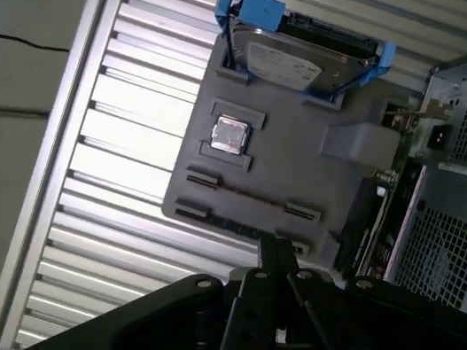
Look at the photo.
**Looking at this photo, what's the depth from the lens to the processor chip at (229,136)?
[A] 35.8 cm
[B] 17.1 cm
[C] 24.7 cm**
A

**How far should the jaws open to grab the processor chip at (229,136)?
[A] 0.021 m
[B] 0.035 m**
B

